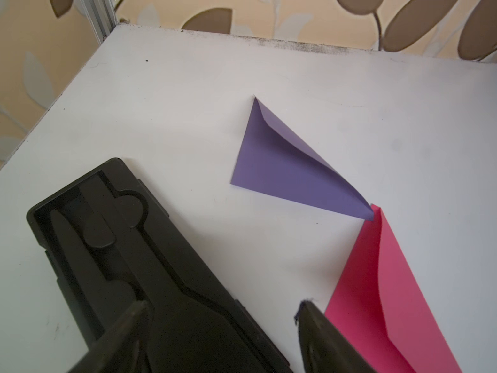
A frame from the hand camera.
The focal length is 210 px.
How far should I advance the hand so its fingertips are level with the paper at (x=361, y=313) (cm)?
Estimated 4.7cm.

What's the vertical misalignment between the gripper heading and the black moulded tray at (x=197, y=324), seen in the wrist cam (cm)?
6.0cm down in the wrist view.

Distance and direction, both horizontal and vertical, from the gripper's aim to the paper at (x=361, y=313) (cm)?
I'd say 10.9cm right and 6.9cm down.

Please estimate how far the black moulded tray lies ahead of the gripper tips along its pointing axis. Answer in cm.
3.3cm from the fingertips.

How far to the side of the end effector does the black moulded tray lie (cm)?
Approximately 1.8cm left.

